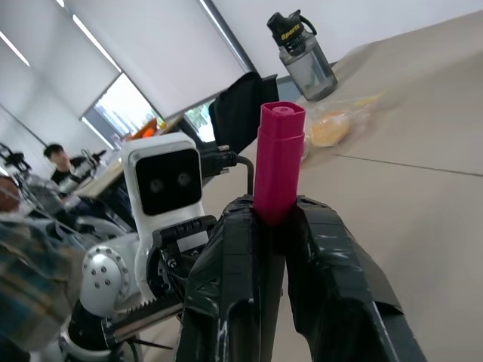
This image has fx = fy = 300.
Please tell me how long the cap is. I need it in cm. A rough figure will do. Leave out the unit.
3
